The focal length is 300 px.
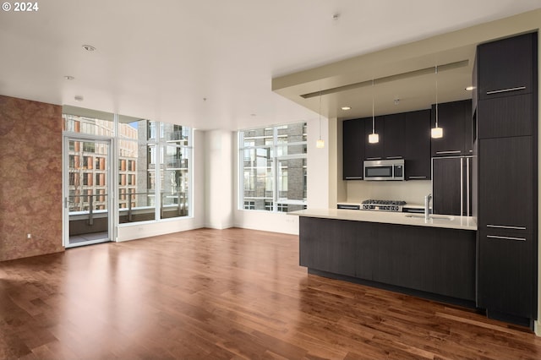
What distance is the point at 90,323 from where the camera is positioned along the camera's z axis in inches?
111

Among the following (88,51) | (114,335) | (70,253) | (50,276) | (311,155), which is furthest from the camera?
(311,155)

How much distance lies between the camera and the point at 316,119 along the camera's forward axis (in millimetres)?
7055

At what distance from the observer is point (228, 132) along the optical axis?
28.5 feet

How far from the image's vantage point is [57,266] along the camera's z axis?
471 centimetres

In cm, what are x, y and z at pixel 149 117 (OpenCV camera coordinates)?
(-278, -142, 677)

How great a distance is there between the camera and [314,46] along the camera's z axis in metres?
3.34

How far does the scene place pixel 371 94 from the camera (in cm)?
461

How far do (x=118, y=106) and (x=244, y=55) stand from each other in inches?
136

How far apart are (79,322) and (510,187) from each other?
169 inches

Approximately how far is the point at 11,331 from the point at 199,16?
3336mm

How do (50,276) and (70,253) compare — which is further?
(70,253)

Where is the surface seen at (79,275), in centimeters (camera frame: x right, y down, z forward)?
(-274, 138, 425)

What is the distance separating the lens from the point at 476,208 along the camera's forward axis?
305 cm

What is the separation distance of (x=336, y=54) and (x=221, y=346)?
330 centimetres

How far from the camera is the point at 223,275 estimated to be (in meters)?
4.31

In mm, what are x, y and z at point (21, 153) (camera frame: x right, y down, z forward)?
(-4347, -465, 5168)

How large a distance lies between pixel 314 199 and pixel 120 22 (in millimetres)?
5374

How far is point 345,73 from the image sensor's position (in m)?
3.70

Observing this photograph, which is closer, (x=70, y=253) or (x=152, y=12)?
(x=152, y=12)

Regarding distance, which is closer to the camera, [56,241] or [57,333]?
[57,333]

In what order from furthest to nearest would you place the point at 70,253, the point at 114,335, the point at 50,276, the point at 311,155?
the point at 311,155 → the point at 70,253 → the point at 50,276 → the point at 114,335

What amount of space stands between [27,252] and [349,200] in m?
6.41
